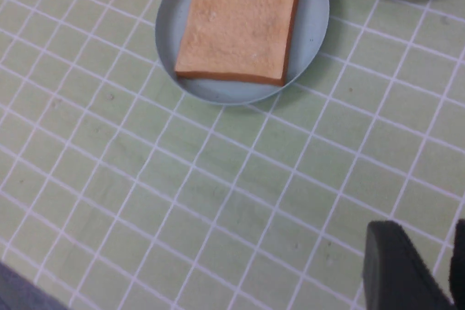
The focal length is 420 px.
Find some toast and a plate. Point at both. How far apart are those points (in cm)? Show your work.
Toast: at (237, 33), depth ≈ 42.9 cm
Plate: at (229, 93), depth ≈ 43.2 cm
Difference in the image plane ≈ 6.1 cm
Depth difference = 43.2 − 42.9 = 0.3 cm
Distance = √(difference in the image plane² + depth difference²) = √(6.1² + 0.3²) = 6.1 cm
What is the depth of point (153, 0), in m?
0.49
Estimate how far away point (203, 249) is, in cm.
39.8
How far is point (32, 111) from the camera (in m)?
0.48
